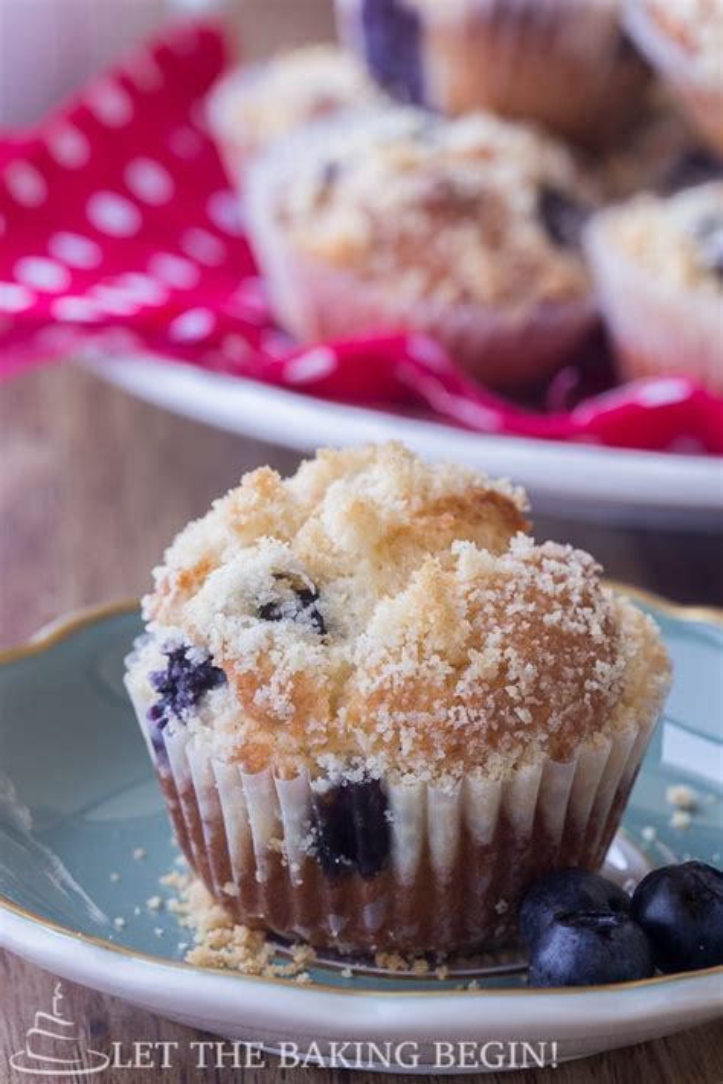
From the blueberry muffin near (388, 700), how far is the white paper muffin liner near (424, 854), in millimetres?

25 millimeters

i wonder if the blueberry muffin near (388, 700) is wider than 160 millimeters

nope

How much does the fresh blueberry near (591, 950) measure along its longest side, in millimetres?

15 millimeters

